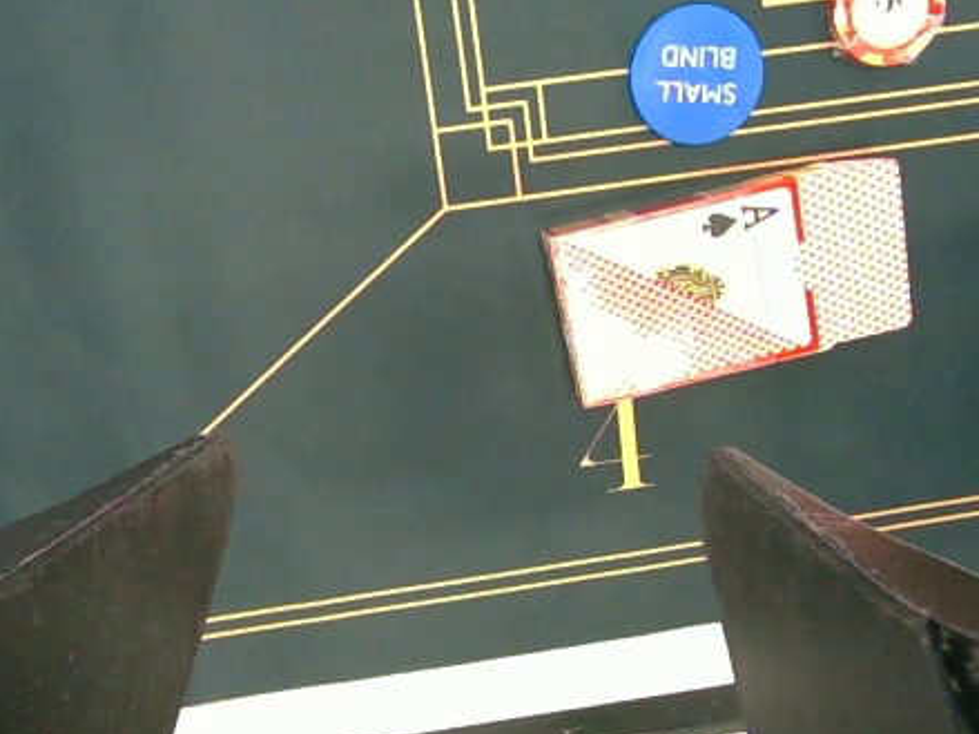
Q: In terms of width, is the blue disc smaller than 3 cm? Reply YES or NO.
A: NO
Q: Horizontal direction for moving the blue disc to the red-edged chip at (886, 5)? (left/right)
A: Right
